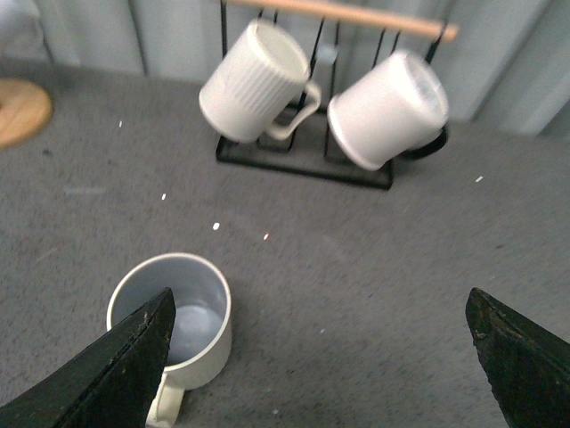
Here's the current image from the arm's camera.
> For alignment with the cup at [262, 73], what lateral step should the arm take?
Probably 3.1 cm left.
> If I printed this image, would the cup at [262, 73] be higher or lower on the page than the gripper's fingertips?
The cup at [262, 73] is higher in the image.
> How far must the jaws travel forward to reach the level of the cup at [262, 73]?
27.6 cm in the pointing direction.
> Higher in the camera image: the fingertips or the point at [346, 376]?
The fingertips are higher in the camera image.
